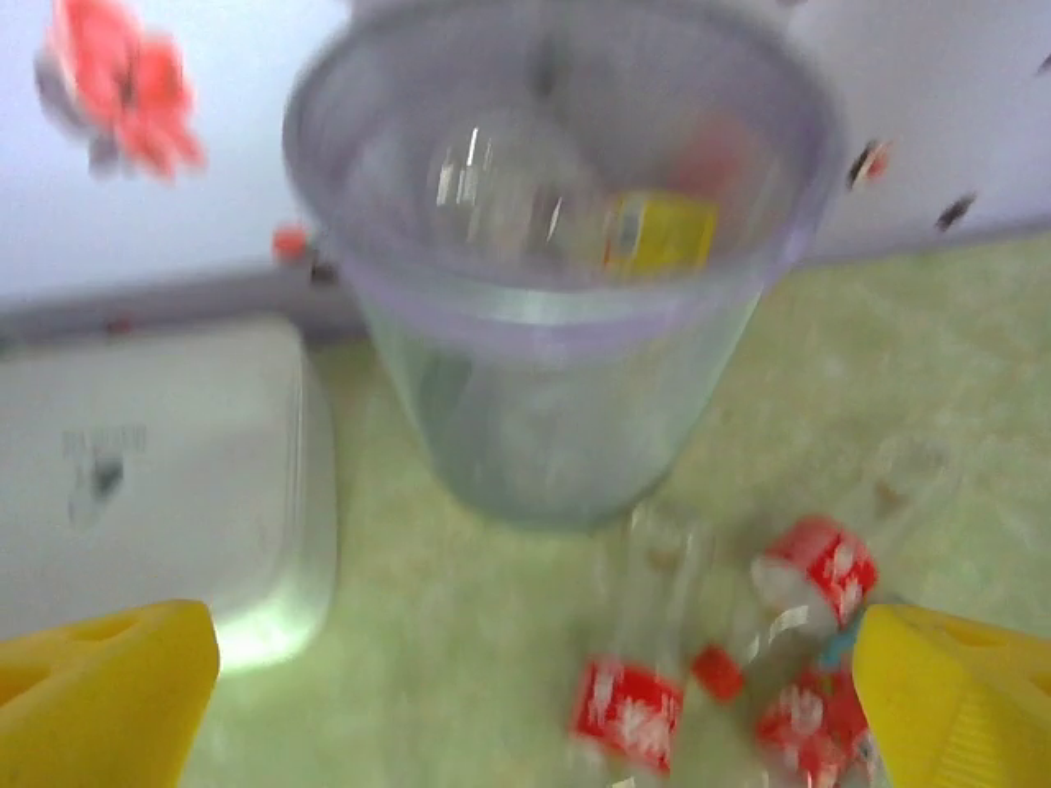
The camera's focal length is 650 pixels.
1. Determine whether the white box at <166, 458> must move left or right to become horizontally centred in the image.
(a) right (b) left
a
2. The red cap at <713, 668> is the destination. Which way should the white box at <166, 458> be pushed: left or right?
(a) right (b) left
a
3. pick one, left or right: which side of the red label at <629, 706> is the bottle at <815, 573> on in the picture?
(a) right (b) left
a
